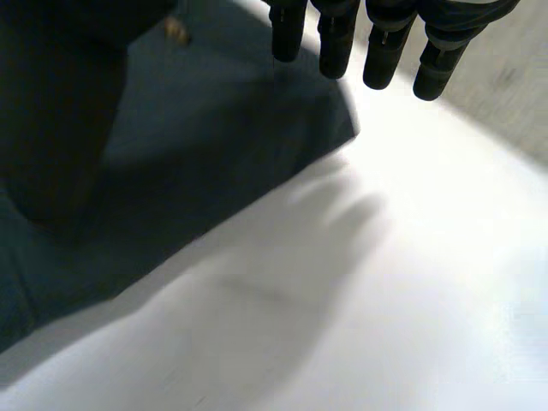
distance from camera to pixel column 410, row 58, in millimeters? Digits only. 546
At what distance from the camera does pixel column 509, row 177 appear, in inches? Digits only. 12.8
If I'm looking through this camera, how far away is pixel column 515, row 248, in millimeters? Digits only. 227
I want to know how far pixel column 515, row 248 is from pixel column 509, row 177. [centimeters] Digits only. 13.1
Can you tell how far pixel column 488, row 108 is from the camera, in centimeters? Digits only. 50.0
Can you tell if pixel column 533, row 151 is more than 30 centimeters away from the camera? Yes.
